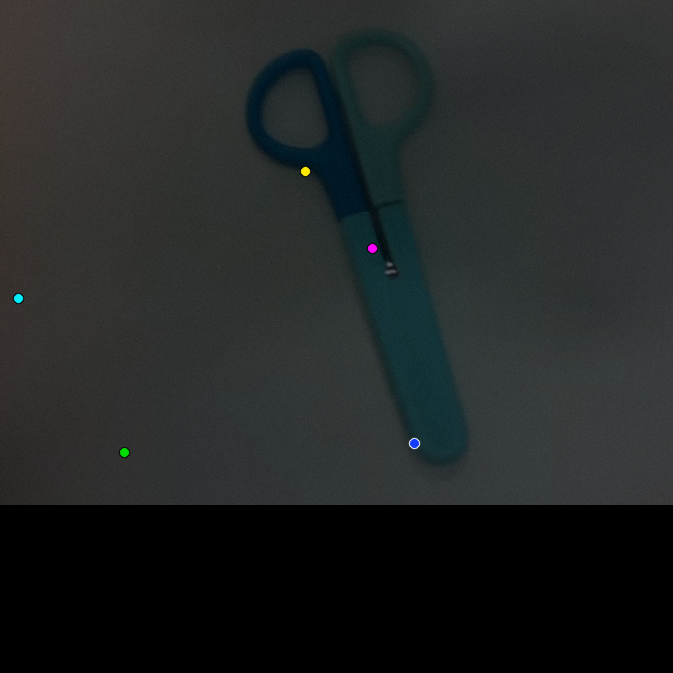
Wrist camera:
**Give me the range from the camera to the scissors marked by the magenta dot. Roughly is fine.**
I'd estimate 27 centimetres.

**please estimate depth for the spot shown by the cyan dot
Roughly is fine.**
It's 28 centimetres away.

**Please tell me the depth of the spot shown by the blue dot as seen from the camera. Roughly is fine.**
Somewhere near 25 centimetres.

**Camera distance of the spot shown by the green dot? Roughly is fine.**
26 centimetres or so.

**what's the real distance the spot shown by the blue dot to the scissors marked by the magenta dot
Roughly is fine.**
Best guess: 5 centimetres.

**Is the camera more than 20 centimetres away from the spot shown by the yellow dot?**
yep

